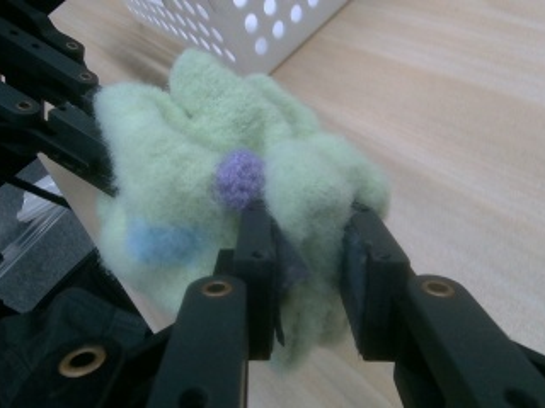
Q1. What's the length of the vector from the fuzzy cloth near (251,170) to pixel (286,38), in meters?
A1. roughly 0.164 m

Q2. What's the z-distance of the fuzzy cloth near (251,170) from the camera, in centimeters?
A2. 9.2 cm from the camera.

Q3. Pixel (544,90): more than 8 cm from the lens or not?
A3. yes

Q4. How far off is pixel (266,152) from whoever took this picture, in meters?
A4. I'd estimate 0.096 m.

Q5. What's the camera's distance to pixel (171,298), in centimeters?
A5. Roughly 11.2 cm from the viewpoint.

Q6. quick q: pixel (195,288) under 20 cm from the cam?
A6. yes

